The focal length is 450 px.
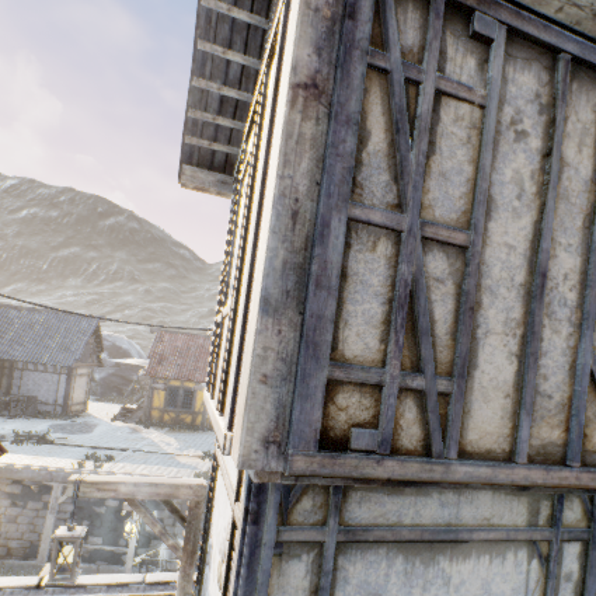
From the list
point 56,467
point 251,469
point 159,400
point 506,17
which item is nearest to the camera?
point 251,469

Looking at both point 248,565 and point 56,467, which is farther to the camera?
point 56,467

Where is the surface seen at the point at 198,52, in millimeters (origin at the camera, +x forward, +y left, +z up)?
(6101, 1171, 2945)

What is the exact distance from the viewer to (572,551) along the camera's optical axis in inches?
132

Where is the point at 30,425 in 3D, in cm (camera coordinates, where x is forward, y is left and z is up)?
(2315, 1318, -651)

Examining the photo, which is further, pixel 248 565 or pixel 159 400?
pixel 159 400

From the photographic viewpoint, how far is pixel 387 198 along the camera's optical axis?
266cm

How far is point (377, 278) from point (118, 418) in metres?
28.3

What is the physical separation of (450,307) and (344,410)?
915mm

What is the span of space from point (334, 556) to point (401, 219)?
229 centimetres

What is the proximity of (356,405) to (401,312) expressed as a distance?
0.60 meters

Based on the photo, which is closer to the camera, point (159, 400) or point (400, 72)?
point (400, 72)

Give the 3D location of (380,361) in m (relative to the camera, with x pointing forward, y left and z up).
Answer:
(2.53, -0.49, -0.37)

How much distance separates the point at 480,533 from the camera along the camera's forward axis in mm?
3146

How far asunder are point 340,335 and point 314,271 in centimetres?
38

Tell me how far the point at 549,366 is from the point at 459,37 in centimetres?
215

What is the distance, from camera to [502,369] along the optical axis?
272 centimetres

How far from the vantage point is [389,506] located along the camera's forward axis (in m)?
3.04

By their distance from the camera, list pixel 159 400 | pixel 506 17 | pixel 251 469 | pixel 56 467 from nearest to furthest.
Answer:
pixel 251 469, pixel 506 17, pixel 56 467, pixel 159 400

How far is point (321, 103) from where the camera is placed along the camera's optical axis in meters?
2.68

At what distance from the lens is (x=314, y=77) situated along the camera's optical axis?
2.68 metres

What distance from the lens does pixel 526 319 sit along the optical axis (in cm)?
280

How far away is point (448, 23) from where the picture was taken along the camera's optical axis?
2.89 meters
